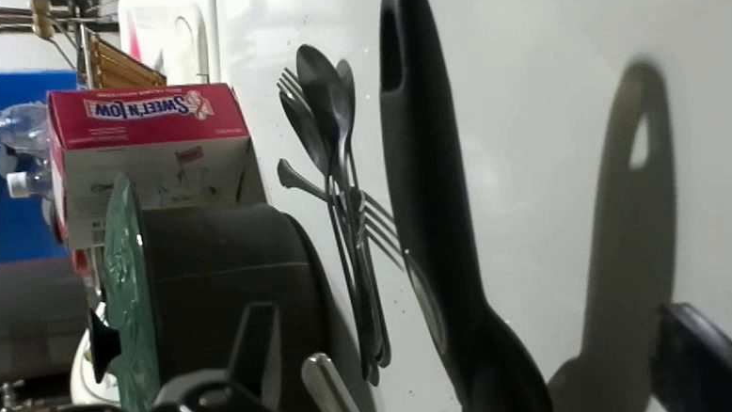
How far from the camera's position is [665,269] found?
21.0 cm

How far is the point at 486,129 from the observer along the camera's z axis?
28.6 centimetres

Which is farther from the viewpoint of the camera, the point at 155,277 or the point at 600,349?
the point at 155,277

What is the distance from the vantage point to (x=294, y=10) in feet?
1.528

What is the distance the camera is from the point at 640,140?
214mm

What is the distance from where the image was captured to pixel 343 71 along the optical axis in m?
0.403

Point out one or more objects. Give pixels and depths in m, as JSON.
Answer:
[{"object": "handle", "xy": [432, 156], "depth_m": 0.213}]

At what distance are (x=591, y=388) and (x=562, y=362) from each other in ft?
0.051

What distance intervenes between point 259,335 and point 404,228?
97 mm

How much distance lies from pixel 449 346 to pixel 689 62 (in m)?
0.111

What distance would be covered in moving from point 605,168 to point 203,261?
274 mm

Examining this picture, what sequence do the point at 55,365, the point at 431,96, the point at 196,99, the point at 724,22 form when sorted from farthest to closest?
1. the point at 55,365
2. the point at 196,99
3. the point at 431,96
4. the point at 724,22

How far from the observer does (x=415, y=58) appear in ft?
0.685

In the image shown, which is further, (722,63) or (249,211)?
(249,211)

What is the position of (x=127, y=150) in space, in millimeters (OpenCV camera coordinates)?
(-186, -43, 533)

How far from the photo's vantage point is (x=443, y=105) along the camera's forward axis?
0.700 ft

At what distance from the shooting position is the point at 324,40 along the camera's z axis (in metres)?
0.428

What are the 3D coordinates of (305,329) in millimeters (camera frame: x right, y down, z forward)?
(-40, 81, 448)
